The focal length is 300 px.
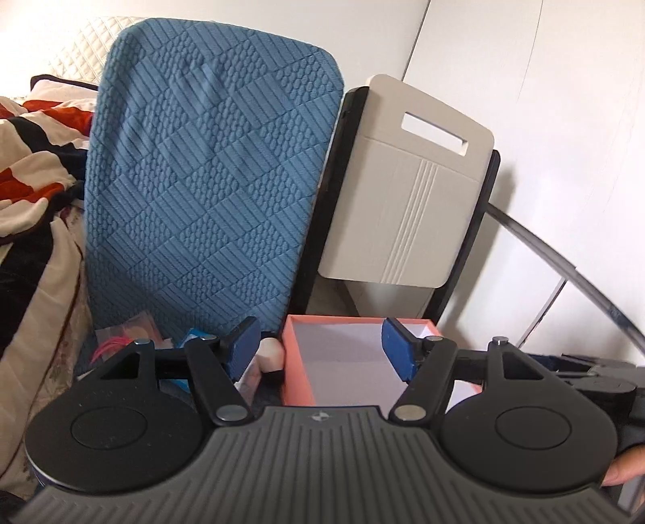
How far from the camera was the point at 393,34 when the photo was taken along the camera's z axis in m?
1.061

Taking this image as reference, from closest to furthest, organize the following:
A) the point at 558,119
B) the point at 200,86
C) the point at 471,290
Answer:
the point at 200,86 < the point at 558,119 < the point at 471,290

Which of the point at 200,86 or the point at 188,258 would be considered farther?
the point at 188,258

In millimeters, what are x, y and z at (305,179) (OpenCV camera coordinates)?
(-23, -105, 417)

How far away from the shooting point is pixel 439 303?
0.618 meters

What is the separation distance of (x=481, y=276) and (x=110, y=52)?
0.859 m

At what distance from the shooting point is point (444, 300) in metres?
0.612

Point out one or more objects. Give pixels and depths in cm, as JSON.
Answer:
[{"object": "blue quilted cushion", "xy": [210, 181], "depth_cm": 39.4}, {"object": "white wall", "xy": [544, 101], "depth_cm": 50.8}, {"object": "box", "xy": [296, 363], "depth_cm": 41.2}]

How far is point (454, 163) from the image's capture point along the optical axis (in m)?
0.489

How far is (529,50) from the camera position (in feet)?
1.717

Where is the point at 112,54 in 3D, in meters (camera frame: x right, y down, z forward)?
(-0.288, -0.273, 0.268)

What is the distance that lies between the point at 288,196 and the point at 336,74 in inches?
7.44

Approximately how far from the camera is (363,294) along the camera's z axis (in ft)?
4.231

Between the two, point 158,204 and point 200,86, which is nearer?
point 200,86

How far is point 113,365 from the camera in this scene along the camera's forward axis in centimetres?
7.3

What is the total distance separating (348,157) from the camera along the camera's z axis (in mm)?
422

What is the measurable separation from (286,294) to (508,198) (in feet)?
1.868

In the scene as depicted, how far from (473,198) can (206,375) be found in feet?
1.912
